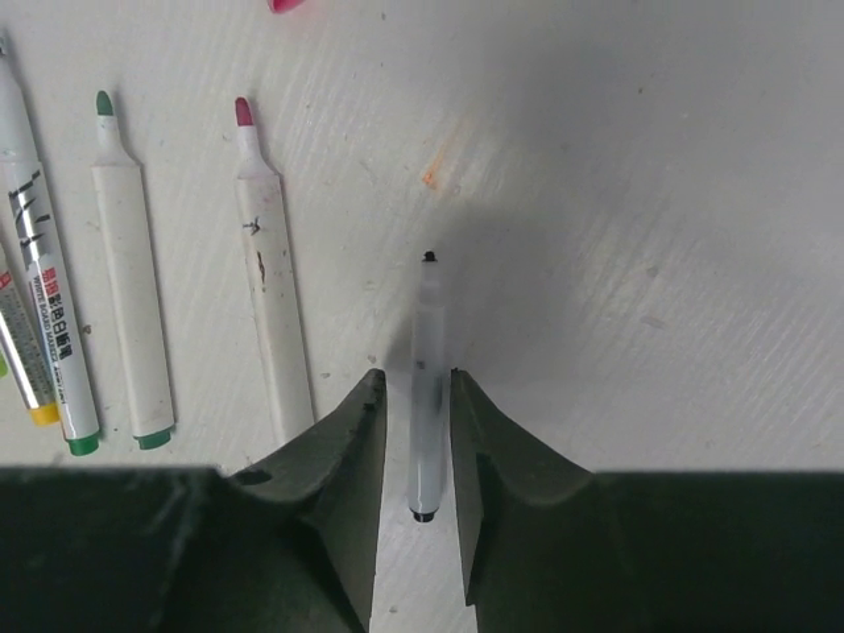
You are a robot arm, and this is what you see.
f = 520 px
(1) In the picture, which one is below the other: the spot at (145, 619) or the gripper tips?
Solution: In the picture, the spot at (145, 619) is below the gripper tips.
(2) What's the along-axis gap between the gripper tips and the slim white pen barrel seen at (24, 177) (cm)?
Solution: It's 4.8 cm.
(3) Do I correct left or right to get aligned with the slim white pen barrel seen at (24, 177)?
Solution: Left, no doubt.
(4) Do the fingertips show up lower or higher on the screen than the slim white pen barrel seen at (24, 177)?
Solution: In the picture, the fingertips appear lower than the slim white pen barrel seen at (24, 177).
